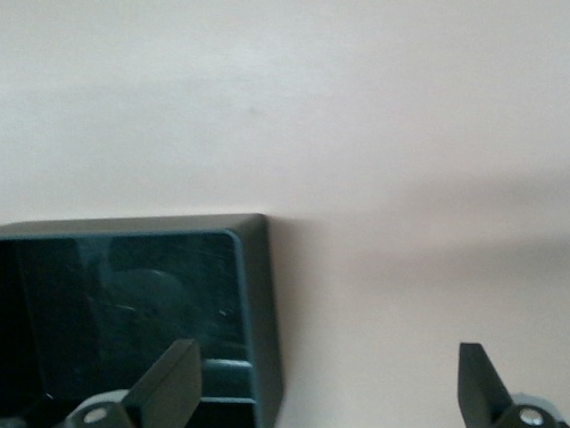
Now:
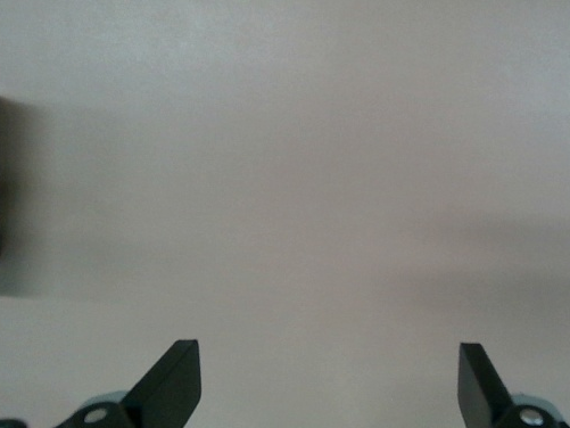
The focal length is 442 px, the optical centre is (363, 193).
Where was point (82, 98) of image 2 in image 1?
[355, 195]
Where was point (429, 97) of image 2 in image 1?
out of view
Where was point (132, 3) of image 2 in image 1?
[402, 75]
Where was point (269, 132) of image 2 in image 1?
out of view
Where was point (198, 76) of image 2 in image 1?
[489, 143]
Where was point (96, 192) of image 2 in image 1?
[381, 299]
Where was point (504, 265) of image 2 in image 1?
out of view
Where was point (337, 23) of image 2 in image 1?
out of view
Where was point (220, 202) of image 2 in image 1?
[530, 286]
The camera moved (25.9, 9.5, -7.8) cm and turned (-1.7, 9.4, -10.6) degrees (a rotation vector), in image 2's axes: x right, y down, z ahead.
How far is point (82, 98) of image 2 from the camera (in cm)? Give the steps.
Match in image 1: (355, 195)
Lens distortion: small
With the camera's turn undone = (355, 195) rotated by (1.7, -9.4, 10.6) degrees = (283, 174)
Parallax in x = 283 − 82 = 201 px
Pixels from centre = 283 − 363 = -80 px
Depth = (focal length × move right − pixels from centre × move ahead) ÷ parallax = (442 × 25.9 − (-80) × (-7.8)) ÷ 201 = (11447.8 − 624) ÷ 201 = 10823.8 ÷ 201 = 53.8 cm
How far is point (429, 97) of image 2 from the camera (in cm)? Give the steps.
Match in image 1: out of view, so can't triangulate
Depth by eye ≈ 53.9 cm
